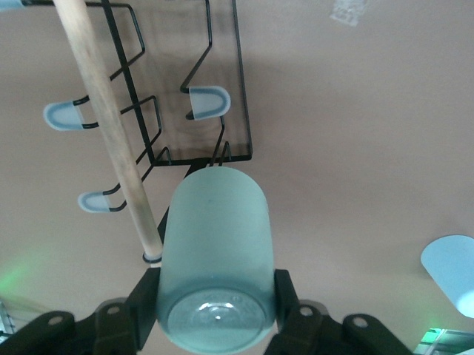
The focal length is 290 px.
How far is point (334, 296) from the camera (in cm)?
48.2
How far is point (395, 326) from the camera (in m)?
0.510
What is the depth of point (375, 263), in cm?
43.5
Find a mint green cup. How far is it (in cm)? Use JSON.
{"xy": [216, 302], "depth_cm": 12.3}
